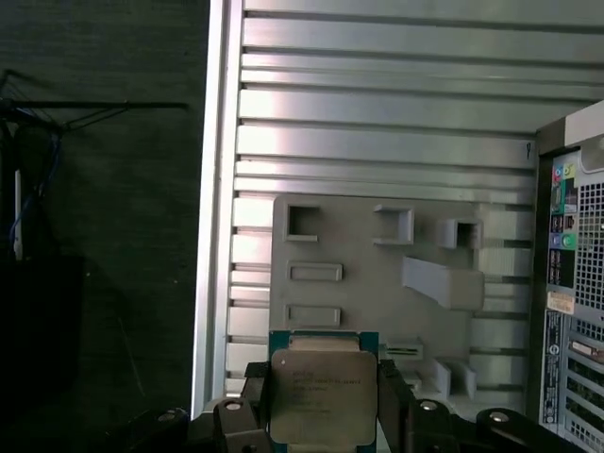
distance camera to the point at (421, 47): 411 millimeters
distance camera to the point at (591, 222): 335 millimeters
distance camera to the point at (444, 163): 410 millimeters
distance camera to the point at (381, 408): 143 millimeters
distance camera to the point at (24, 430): 1282 millimeters
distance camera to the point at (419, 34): 411 millimeters
